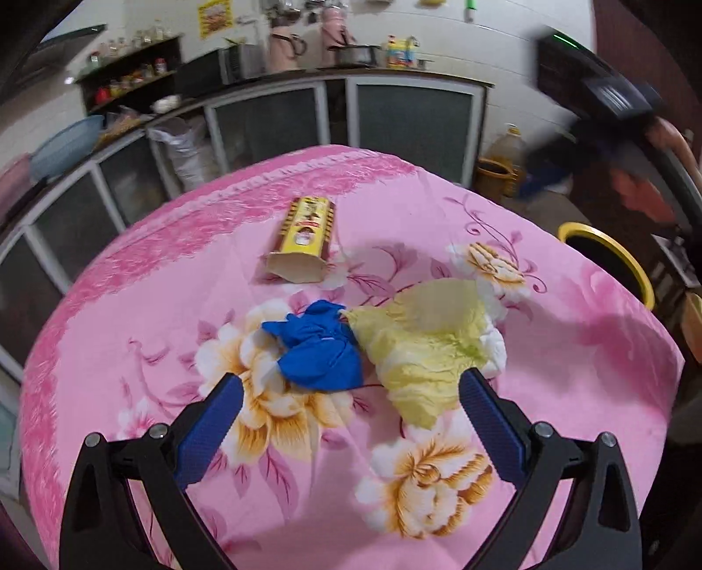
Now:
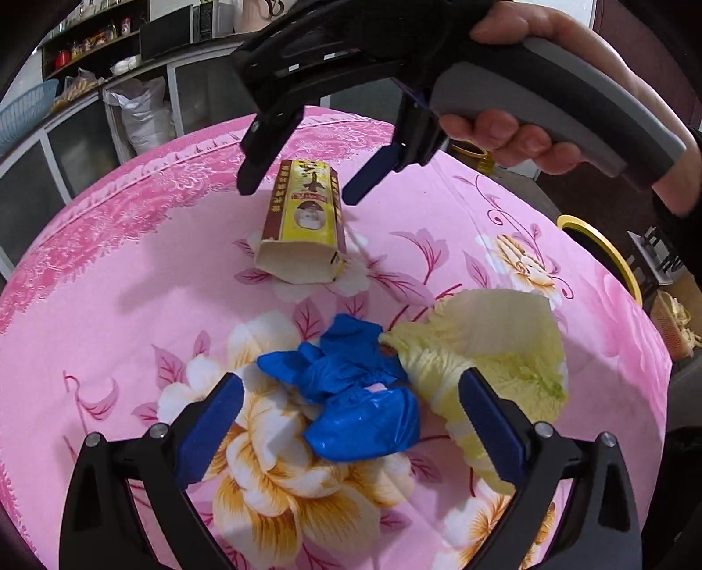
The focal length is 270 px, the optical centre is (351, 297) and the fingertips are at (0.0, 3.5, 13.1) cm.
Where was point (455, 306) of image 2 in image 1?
[409, 296]
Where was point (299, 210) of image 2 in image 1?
[297, 233]
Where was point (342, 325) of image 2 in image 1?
[317, 305]
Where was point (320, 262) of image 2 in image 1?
[311, 268]
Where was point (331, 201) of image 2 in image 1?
[323, 226]
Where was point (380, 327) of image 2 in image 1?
[344, 307]
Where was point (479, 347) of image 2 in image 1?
[424, 325]
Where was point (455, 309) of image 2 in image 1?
[409, 298]
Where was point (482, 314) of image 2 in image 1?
[428, 301]
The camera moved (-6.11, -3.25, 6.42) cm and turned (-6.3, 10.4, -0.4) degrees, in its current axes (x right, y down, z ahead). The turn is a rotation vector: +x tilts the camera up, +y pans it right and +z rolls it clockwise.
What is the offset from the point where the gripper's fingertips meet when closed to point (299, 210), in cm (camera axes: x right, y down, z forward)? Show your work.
Match in image 1: (297, 233)
Lens distortion: small
Corrected for the turn = (297, 233) rotated by (6.3, -10.4, 0.4) degrees = (241, 195)
Parallax in x = 241 - 299 = -58 px
Pixels from centre = 241 - 351 = -110 px
Depth = (focal length * move right - pixels from centre * move ahead) / parallax = (270 * (-6.11) - (-110) * 6.42) / (-58) = (-1649.7 - (-706.2)) / (-58) = -943.5 / (-58) = 16.3 cm
Right of the camera ≈ -3.3 cm
Down from the camera ≈ -5.5 cm
From the fingertips = (right, down, depth) - fingertips = (-3.3, -5.5, 16.3) - (0.0, 3.5, 13.1) = (-3.3, -9.0, 3.2) cm
Is that point where the fingertips would close? no
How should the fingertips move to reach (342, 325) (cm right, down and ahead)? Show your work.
Match in image 1: (317, 305)
Lens distortion: small
Corrected for the turn = (317, 305) rotated by (6.3, -10.4, 0.4) degrees = (265, 274)
Parallax in x = 265 - 342 = -77 px
Pixels from centre = 265 - 351 = -86 px
Depth = (focal length * move right - pixels from centre * move ahead) / parallax = (270 * (-6.11) - (-86) * 6.42) / (-77) = (-1649.7 - (-552.12)) / (-77) = -1097.58 / (-77) = 14.3 cm
Right of the camera = (x - centre x) * depth / focal length = (342 - 351) * 14.3 / 270 = -0.5 cm
Down from the camera = (y - centre y) * depth / focal length = (325 - 297) * 14.3 / 270 = 1.5 cm
From the fingertips = (right, down, depth) - fingertips = (-0.5, 1.5, 14.3) - (0.0, 3.5, 13.1) = (-0.5, -2.0, 1.2) cm
Is that point where the fingertips would close? no
